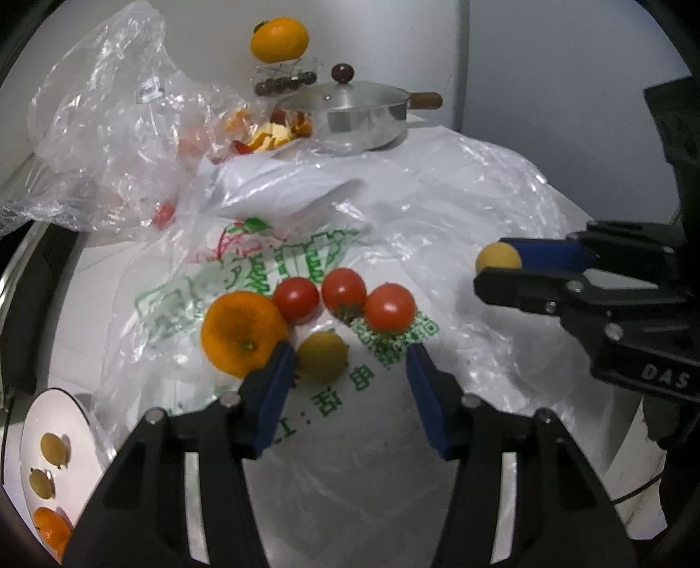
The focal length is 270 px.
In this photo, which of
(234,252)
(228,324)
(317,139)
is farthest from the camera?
(317,139)

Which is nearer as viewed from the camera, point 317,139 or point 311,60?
point 317,139

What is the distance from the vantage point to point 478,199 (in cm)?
16.3

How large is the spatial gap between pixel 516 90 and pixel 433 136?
221mm

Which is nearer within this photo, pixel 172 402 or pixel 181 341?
pixel 172 402

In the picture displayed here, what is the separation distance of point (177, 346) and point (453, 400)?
161 millimetres

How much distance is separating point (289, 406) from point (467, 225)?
0.160 meters

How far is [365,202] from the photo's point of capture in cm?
17.1

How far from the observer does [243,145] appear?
10.36 inches

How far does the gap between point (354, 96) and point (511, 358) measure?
31.3 cm

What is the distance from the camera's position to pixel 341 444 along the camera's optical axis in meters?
0.112

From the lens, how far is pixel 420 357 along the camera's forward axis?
10.3 cm

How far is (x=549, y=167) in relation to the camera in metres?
0.345

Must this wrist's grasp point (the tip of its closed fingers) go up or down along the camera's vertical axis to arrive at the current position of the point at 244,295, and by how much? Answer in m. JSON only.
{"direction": "up", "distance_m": 0.028}

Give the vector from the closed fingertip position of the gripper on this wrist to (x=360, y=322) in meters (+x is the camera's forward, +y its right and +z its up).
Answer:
(0.024, 0.007, 0.011)

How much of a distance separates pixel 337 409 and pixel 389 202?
12.8 centimetres

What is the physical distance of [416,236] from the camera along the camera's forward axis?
17.9cm

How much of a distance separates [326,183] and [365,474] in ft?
0.533

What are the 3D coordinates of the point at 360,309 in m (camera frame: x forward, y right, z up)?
(0.148, 0.007, -0.016)

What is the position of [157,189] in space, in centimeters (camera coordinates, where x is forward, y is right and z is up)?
(20.0, -18.5, 8.9)

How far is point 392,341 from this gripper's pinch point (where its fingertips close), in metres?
0.029

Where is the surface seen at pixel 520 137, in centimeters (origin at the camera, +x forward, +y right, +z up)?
(36.7, 32.0, 26.8)

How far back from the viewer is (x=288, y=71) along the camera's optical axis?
34.0 centimetres

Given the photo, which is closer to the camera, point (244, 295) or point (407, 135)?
point (244, 295)

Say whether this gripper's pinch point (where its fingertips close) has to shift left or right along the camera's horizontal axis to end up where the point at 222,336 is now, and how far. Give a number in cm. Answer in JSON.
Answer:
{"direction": "left", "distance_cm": 5.6}

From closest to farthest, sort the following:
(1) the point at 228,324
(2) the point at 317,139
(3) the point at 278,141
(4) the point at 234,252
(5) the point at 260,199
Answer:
(1) the point at 228,324 < (5) the point at 260,199 < (4) the point at 234,252 < (2) the point at 317,139 < (3) the point at 278,141

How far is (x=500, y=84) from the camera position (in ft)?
1.095
